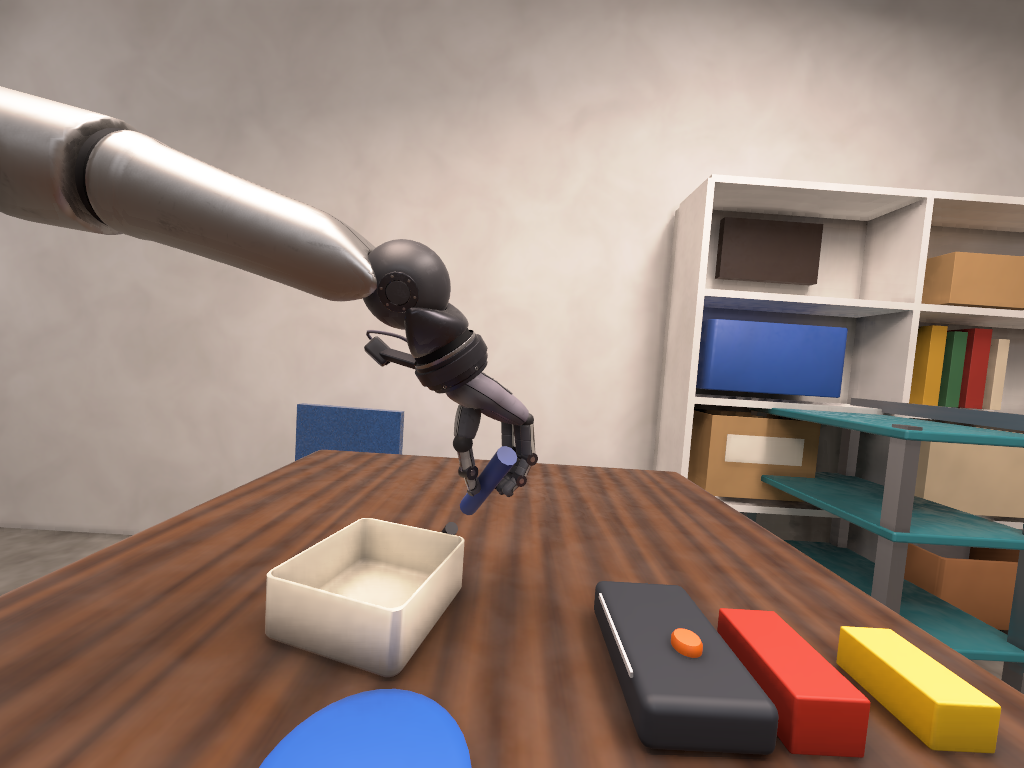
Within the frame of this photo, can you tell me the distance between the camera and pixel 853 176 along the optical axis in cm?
189.9

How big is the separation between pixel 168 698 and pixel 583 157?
219.4 centimetres

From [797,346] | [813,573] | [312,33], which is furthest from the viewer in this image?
[312,33]

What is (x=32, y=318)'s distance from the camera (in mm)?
1893

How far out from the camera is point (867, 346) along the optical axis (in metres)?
1.79

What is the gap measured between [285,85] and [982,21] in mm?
3474

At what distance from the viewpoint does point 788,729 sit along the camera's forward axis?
247 mm

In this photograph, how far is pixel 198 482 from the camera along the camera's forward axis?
194.7 centimetres

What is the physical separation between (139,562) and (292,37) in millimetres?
2461

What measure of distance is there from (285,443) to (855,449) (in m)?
2.77

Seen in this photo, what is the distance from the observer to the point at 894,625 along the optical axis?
38.6cm

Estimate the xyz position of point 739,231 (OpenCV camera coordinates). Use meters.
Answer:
(1.074, -0.720, 1.769)

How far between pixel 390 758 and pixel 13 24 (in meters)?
3.45

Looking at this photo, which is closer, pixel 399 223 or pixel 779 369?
pixel 779 369

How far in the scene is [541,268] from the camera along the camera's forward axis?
6.256 feet

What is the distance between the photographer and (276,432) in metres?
1.94

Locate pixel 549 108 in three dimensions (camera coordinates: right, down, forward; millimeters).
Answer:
(187, -1371, 1865)

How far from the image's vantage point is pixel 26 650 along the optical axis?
286 millimetres

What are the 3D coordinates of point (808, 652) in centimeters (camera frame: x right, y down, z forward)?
(22.4, 20.3, 28.3)

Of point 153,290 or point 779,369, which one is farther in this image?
point 153,290

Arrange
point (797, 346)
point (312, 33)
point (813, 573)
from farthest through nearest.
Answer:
1. point (312, 33)
2. point (797, 346)
3. point (813, 573)

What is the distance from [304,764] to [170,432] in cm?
238.2

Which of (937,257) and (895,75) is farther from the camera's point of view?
(895,75)
